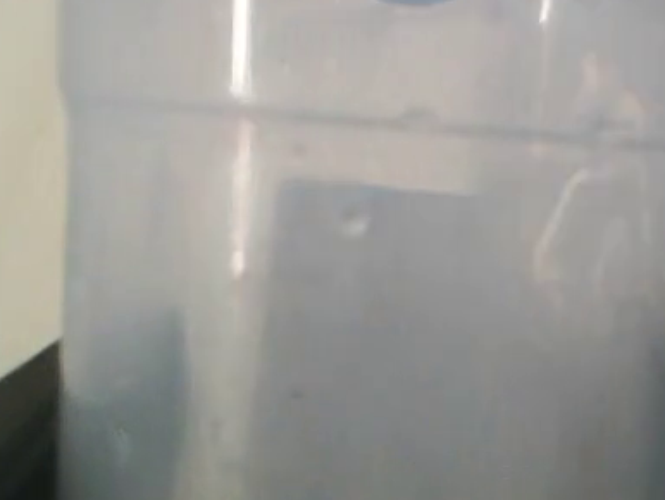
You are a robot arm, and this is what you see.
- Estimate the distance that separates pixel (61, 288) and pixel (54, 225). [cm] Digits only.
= 2.4
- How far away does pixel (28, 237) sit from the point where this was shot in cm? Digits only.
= 30.6
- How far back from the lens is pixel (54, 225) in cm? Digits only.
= 29.9
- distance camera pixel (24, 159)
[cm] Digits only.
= 32.0
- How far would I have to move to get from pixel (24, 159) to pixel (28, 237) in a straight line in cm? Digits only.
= 3.2
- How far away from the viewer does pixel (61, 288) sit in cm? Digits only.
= 28.8
